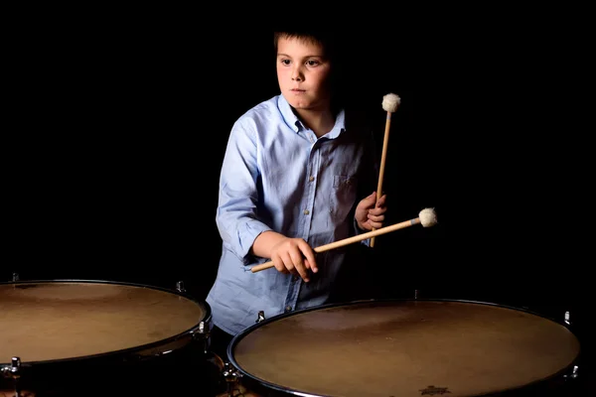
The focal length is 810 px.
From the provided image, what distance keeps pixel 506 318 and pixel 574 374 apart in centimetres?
29

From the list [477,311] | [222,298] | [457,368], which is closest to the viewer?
[457,368]

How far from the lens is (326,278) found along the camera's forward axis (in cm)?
173

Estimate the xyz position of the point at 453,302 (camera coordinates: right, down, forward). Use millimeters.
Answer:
(300, 200, 1553)

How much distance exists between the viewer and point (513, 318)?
1441 mm

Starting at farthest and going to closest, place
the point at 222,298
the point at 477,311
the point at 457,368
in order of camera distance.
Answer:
the point at 222,298
the point at 477,311
the point at 457,368

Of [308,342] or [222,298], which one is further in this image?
[222,298]

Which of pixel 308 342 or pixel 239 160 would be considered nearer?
pixel 308 342

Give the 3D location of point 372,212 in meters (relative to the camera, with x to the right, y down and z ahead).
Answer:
(0.16, 0.03, 1.71)

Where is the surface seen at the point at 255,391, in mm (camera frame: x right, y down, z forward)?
(-59, 268, 1117)

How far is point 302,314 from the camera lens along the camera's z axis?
4.73 feet

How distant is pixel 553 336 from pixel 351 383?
16.2 inches

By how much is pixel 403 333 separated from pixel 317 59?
612mm

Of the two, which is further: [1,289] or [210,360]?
[1,289]

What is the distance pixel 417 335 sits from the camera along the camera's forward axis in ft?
4.38

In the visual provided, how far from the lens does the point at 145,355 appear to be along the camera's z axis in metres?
1.19

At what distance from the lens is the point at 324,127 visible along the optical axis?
1741 mm

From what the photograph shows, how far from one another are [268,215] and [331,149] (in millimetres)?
201

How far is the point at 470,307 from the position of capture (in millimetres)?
1521

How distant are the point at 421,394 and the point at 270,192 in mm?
702

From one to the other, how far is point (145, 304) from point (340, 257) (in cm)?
46

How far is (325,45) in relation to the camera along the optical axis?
1.65m

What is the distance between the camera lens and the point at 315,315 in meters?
1.44
